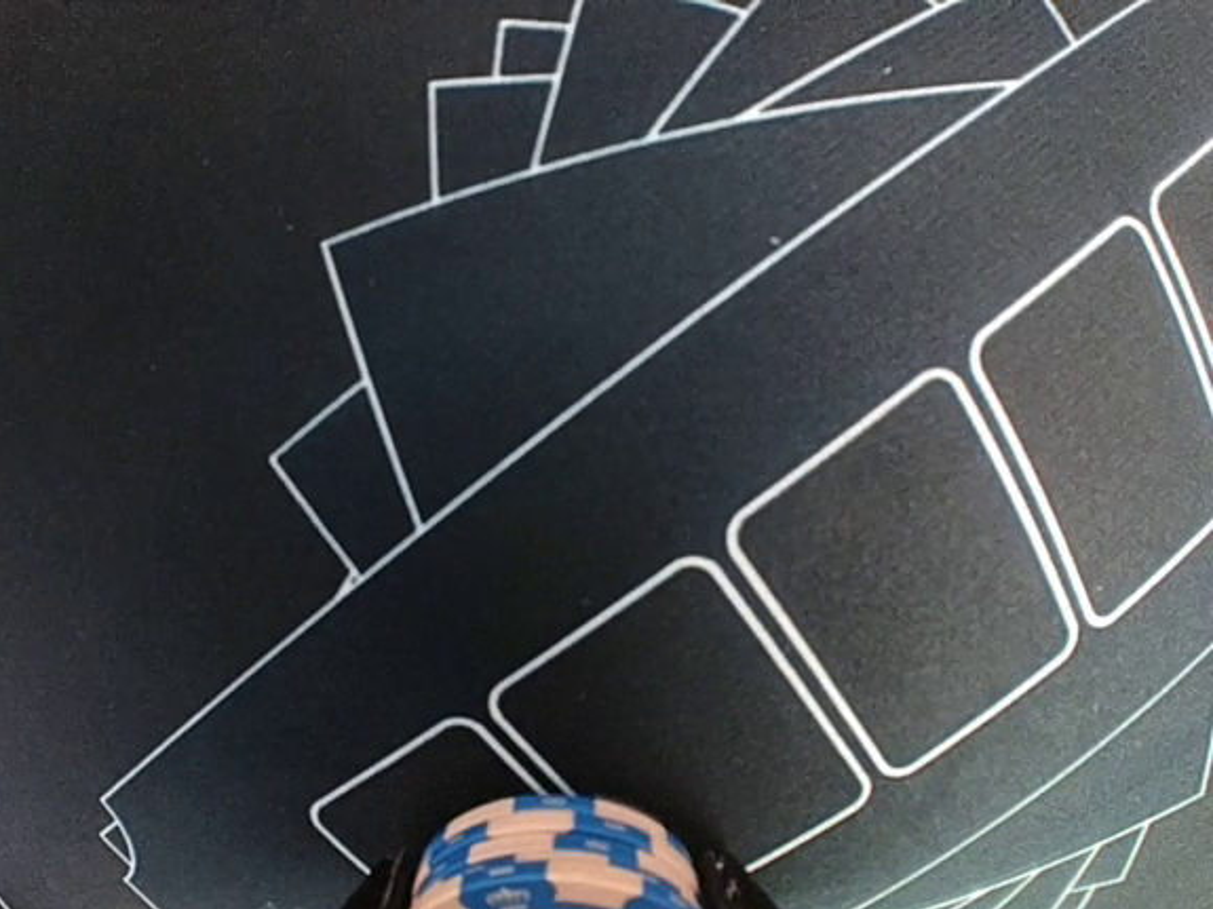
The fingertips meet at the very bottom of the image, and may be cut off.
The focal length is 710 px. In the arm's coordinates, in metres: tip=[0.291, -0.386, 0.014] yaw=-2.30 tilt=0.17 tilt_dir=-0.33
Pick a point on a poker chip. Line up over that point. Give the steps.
Poker chip: at (545, 907)
Going straight down, the gripper lands at: (558, 890)
Gap right in the image ≈ -0.001 m
Gap up in the image ≈ 0.016 m (measured in the arm's xy plane; from this camera angle, the point appears below the landing spot)
Image right, in the arm's axes = (cos(yaw), sin(yaw)) = (cos(-2.30), sin(-2.30)) = (-0.666, -0.746)
Image up, in the arm's axes = (-sin(yaw), cos(yaw)) = (0.746, -0.666)
Move = gap right × image right + gap up × image up = -0.001 × (-0.666, -0.746) + 0.016 × (0.746, -0.666) = (0.013, -0.010) m
Goal = tip + move = (0.291, -0.386) + (0.013, -0.010) = (0.304, -0.396) m
Distance to move = √(0.013² + (-0.010)²) = 0.016 m
Lined up before moving (within 0.02 m)? 0.016 < 0.02, so yes
